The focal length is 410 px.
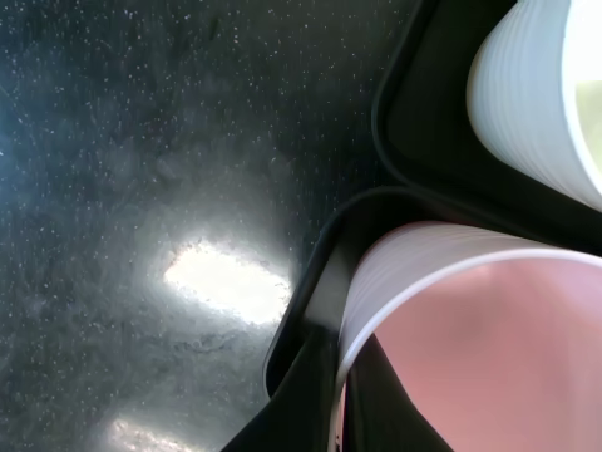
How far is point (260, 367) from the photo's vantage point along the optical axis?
0.559 feet

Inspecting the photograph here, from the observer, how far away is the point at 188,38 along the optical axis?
0.483 ft

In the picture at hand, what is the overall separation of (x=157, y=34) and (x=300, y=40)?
0.051 meters

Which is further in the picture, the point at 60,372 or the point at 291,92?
the point at 60,372

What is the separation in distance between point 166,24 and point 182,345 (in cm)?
12.3

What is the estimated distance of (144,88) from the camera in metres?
0.151

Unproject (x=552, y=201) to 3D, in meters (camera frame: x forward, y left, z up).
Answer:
(0.153, -0.098, 0.010)

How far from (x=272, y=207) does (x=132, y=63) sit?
73 millimetres

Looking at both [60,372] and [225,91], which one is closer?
[225,91]

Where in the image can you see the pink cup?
(517,339)

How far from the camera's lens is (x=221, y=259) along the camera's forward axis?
0.162 metres

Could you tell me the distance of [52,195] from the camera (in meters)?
0.160

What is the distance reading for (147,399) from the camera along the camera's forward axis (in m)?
0.175

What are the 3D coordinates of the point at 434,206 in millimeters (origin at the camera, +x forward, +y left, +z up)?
(152, -51, 7)

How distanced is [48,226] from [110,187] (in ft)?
0.099

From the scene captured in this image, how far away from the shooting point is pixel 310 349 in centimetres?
9.0

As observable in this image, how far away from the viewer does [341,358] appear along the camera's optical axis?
0.261 feet
